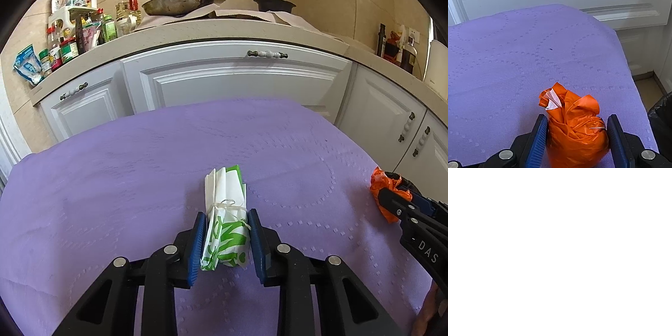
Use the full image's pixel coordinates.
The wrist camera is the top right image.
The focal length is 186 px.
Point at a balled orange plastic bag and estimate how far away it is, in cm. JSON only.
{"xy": [575, 139], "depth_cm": 10.1}
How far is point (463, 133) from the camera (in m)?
0.143
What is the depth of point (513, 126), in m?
0.148
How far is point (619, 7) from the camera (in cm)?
56.5
